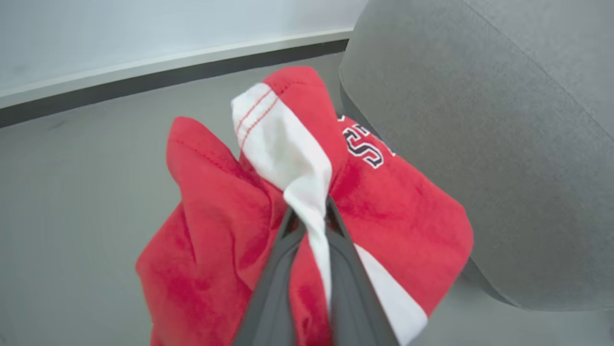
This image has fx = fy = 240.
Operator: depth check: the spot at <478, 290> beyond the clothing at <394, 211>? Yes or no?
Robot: yes
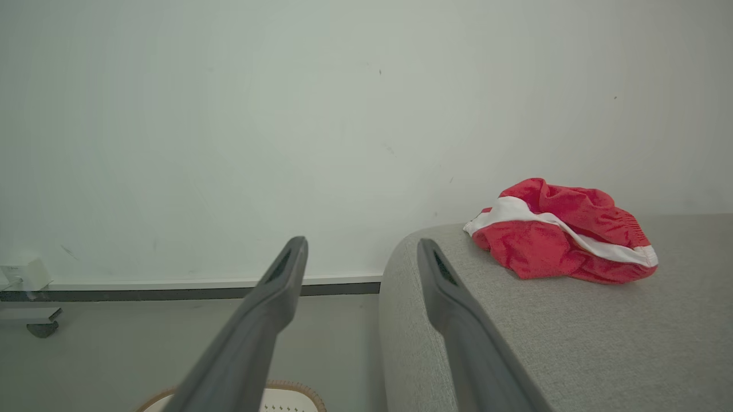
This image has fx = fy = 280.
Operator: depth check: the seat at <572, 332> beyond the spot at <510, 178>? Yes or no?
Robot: no
